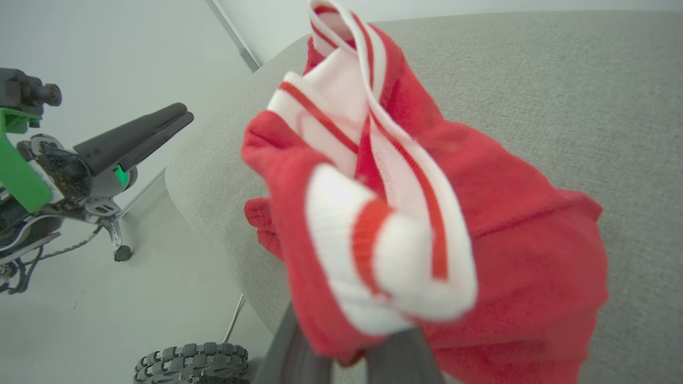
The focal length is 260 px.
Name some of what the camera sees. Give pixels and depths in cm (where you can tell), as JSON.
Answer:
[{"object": "lifted cloth", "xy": [427, 213]}, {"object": "wheel", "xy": [192, 362], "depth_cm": 41.0}]

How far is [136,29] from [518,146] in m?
1.21

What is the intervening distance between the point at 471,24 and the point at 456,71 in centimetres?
12.0

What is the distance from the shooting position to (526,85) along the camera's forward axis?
0.25 metres

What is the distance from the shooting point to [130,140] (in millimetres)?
198

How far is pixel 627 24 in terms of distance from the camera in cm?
24.8

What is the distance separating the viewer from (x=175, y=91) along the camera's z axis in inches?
40.32

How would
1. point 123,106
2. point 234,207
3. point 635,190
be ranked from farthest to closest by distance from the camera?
point 123,106
point 234,207
point 635,190

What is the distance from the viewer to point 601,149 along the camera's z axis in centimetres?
18.3

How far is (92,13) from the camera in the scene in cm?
78.3

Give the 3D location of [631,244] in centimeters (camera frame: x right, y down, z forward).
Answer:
(17.0, 3.1, 14.7)

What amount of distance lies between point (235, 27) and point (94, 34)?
48.9cm

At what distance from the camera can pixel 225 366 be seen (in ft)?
1.44

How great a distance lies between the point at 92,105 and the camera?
0.85 m

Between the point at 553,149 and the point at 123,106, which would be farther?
the point at 123,106

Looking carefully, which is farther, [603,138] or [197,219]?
[197,219]

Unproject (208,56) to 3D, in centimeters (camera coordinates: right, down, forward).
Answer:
(-55.2, -56.1, 107.8)

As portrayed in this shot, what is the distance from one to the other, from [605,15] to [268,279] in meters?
0.47
